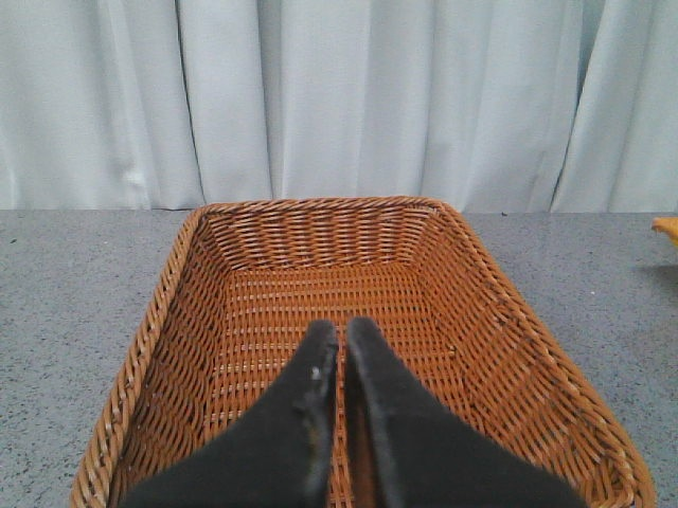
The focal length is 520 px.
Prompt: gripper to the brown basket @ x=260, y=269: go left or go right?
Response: left

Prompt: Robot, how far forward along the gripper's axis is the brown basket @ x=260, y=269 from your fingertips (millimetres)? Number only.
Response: 351

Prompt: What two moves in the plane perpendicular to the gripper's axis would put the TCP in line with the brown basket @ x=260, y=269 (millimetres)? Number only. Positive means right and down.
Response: (-70, 132)

